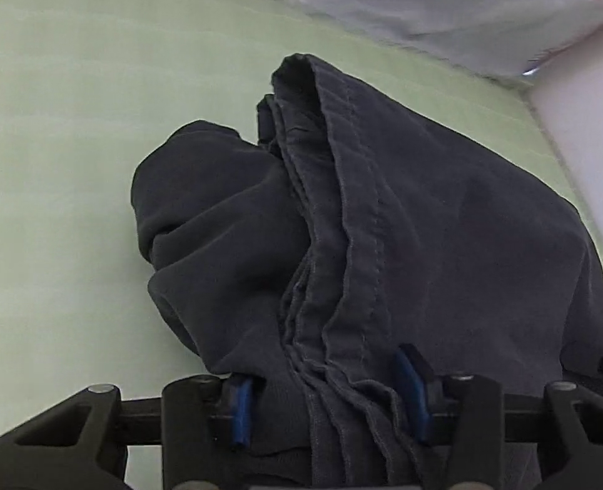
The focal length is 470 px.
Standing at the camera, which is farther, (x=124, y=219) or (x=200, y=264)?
(x=124, y=219)

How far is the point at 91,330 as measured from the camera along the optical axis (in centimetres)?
19.3

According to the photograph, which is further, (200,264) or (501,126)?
(501,126)

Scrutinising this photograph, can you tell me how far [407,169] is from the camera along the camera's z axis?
0.163 meters

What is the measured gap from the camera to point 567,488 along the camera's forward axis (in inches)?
2.10

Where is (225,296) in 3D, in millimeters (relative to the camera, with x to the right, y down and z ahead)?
(-23, 16, 140)

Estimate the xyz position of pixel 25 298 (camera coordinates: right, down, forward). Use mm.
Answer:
(-124, 24, 183)

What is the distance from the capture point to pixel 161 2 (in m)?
0.319

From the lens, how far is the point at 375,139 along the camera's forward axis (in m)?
0.162

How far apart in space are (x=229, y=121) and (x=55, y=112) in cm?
11.4

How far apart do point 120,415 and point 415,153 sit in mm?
131

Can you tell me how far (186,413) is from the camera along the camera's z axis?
8.5cm

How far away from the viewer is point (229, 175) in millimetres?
164

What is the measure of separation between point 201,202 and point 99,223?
91 mm

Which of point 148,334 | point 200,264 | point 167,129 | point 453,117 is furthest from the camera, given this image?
point 453,117

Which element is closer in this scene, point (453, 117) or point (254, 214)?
point (254, 214)

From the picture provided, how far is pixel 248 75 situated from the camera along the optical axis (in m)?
0.330

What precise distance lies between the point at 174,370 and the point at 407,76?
385 millimetres

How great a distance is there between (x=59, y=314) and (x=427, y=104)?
0.394 m

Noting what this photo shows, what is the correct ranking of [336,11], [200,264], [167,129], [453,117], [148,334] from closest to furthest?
[200,264]
[148,334]
[167,129]
[336,11]
[453,117]

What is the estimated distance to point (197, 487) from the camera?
6.2 cm

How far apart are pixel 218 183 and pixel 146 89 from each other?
0.151 meters

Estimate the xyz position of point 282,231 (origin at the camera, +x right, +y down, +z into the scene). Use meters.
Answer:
(-0.006, -0.004, 0.148)
